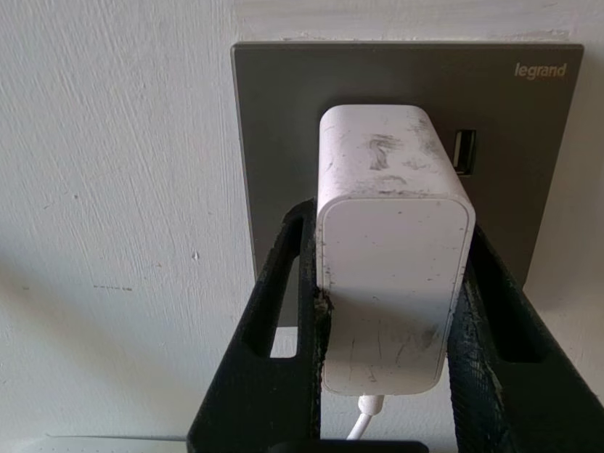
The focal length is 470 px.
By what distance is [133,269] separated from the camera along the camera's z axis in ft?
0.52

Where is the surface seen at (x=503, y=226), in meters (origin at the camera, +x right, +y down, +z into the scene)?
(0.060, 0.000, 0.137)

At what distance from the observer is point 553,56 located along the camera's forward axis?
0.11 metres

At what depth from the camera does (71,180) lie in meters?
0.14

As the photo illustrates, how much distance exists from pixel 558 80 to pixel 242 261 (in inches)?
4.11

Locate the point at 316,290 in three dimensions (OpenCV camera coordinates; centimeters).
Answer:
(0.3, 1.3, 9.8)

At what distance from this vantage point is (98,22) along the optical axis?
12.3 centimetres

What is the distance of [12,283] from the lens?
164 millimetres

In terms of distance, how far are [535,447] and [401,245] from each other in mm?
42

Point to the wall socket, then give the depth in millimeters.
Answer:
[409,87], 118 millimeters

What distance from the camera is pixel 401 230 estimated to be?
90 millimetres

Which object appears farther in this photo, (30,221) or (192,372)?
(192,372)

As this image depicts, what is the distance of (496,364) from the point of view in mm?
76

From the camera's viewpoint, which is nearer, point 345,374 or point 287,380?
point 287,380

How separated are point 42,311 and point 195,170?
80mm

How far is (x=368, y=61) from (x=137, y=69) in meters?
0.06

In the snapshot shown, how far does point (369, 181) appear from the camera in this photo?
9.1 centimetres

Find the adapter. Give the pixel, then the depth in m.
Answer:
[392, 260], 0.094 m

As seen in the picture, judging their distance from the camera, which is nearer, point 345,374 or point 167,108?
point 345,374
